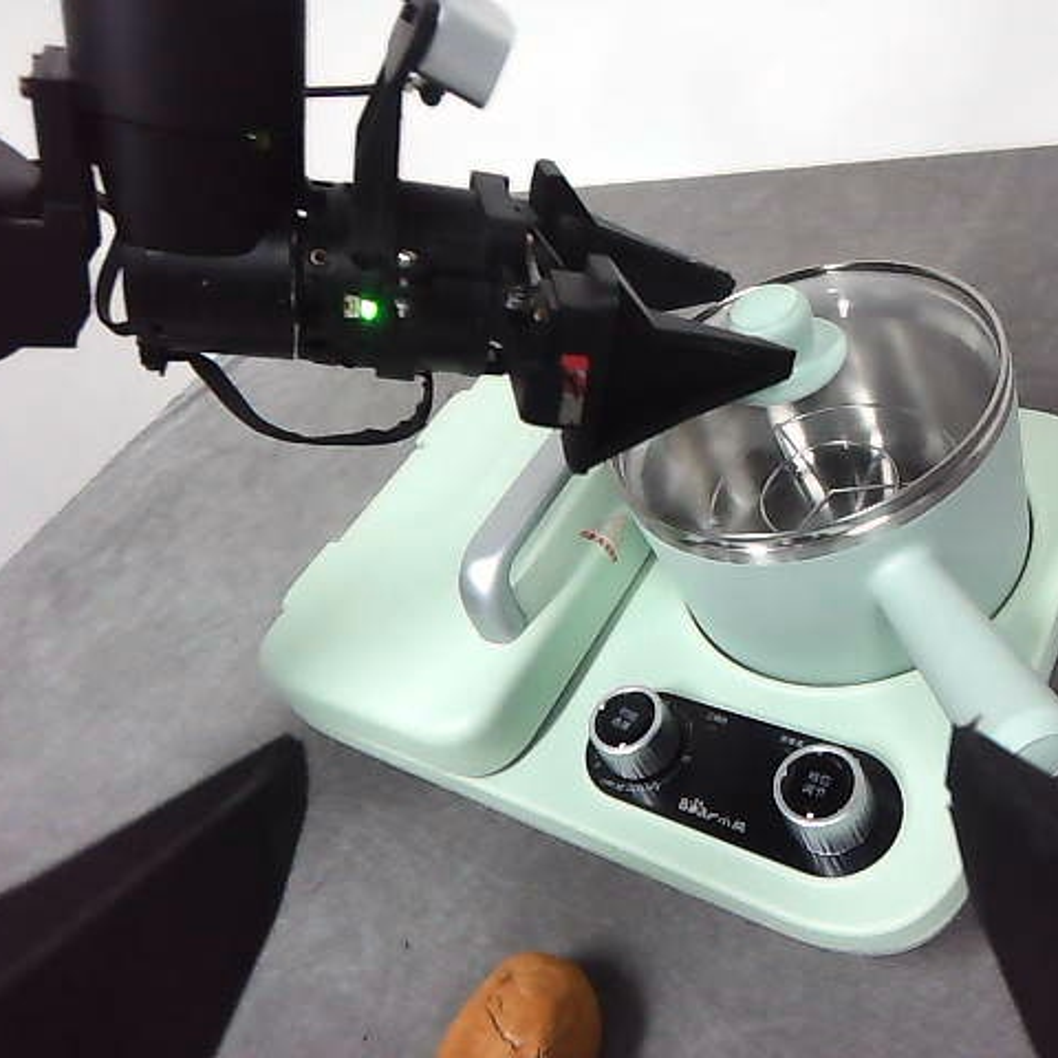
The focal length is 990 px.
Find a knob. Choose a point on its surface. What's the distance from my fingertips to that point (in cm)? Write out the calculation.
Where the fingertips would meet: pixel (634, 764), depth ≈ 12.3 cm
Knob: pixel (821, 783), depth ≈ 35.4 cm
Ahead = object depth − fingertip depth = 35.4 − 12.3 = 23.1 cm
Right of the fingertips ≈ 6.8 cm
Down from the fingertips ≈ 6.2 cm
Distance = √(ahead² + right² + down²) = √(23.1² + 6.8² + 6.2²) = 24.9 cm
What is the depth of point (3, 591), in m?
0.82
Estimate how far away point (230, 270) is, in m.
0.28
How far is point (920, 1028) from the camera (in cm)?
35.6
